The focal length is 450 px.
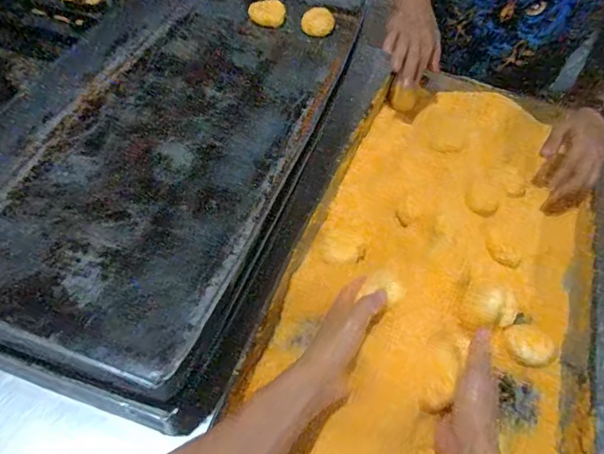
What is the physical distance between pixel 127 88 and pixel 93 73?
57mm

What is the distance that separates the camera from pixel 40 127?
642 mm

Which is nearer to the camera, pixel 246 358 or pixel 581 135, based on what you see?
pixel 246 358

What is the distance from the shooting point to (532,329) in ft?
1.82

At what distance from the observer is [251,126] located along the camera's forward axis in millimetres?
708

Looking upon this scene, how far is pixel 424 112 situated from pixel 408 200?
0.21 m

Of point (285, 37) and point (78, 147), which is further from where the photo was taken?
point (285, 37)

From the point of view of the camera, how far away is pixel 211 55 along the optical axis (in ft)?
2.67

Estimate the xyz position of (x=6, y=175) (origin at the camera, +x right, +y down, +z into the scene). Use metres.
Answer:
(-0.392, -0.068, 0.600)

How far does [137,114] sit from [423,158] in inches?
17.95

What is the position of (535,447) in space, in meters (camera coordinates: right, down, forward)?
(0.262, 0.247, 0.500)

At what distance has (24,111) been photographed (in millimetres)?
634

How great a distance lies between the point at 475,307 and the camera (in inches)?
20.22

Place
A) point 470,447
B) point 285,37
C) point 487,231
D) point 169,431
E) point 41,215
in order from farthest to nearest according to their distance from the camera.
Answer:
1. point 285,37
2. point 487,231
3. point 41,215
4. point 169,431
5. point 470,447

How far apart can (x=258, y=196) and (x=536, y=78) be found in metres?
0.57

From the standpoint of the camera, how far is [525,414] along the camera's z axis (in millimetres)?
529

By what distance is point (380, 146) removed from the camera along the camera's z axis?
0.74 m

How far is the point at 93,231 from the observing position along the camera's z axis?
576mm

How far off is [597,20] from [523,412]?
635mm

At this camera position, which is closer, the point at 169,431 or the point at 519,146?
the point at 169,431

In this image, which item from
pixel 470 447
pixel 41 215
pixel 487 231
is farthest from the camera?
pixel 487 231

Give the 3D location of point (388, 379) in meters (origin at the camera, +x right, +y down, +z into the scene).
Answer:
(0.089, 0.156, 0.457)

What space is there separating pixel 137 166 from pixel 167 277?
19.3 centimetres
